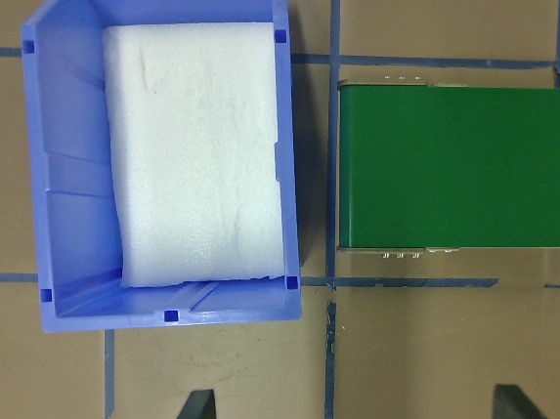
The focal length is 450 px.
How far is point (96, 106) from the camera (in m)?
0.43
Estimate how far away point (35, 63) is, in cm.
34.2
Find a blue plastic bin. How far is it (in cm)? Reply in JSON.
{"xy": [83, 297], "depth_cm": 39.3}
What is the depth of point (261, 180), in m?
0.46
